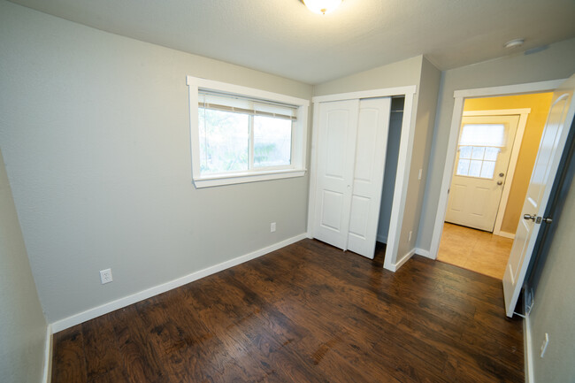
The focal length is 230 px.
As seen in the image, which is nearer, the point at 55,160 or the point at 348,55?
the point at 55,160

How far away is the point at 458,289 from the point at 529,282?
62cm

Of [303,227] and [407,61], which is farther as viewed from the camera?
[303,227]

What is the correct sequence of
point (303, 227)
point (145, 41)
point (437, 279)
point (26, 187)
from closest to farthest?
point (26, 187) < point (145, 41) < point (437, 279) < point (303, 227)

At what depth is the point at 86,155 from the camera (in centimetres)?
165

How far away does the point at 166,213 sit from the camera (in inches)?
82.8

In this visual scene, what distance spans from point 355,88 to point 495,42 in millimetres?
1230

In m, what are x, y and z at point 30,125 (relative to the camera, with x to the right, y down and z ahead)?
(-1.62, -0.42, 1.44)

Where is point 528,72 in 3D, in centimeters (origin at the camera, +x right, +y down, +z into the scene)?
(228, -113, 217)

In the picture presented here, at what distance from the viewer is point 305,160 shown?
10.7 feet

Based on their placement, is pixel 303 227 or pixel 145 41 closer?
pixel 145 41

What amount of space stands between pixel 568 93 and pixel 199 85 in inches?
113

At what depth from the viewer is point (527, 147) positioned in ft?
11.4

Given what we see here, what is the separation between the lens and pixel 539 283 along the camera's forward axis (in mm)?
1877

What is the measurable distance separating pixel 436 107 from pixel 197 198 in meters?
2.91

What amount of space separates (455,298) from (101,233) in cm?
321

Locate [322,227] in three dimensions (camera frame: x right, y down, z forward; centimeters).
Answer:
(52, 54, 339)

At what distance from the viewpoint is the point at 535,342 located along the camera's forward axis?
1490 millimetres

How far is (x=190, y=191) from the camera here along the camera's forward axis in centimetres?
222

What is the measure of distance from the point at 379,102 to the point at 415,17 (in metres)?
1.10

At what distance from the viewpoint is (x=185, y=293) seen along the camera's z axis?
2193 millimetres

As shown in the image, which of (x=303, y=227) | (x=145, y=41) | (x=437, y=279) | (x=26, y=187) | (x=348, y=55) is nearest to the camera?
(x=26, y=187)

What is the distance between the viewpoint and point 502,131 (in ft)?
12.2
